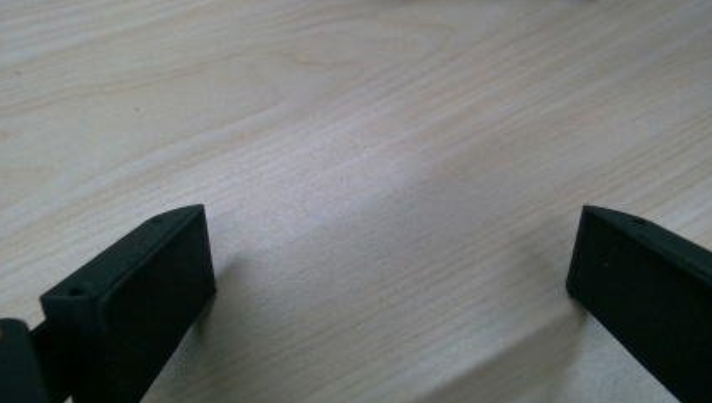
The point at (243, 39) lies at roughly 13.8 cm from the camera.
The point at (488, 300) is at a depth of 10.0 cm.
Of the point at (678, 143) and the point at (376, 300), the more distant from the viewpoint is the point at (678, 143).
